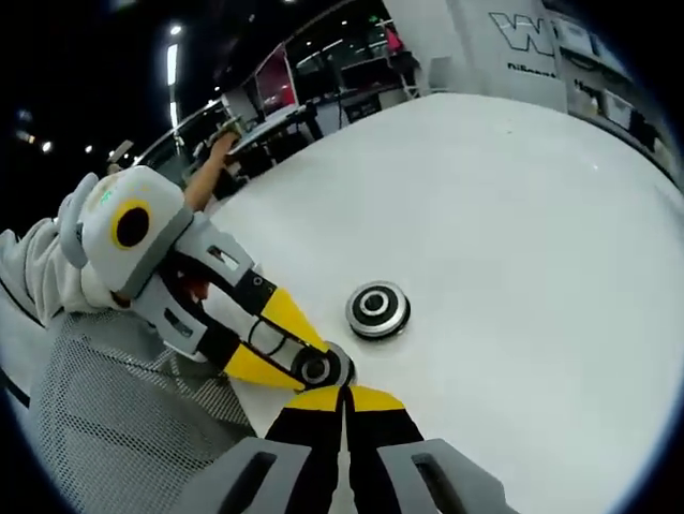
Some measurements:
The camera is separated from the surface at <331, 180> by 14in.
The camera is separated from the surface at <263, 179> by 20in.
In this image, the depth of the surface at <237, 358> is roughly 4in.
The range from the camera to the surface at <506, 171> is 9in.
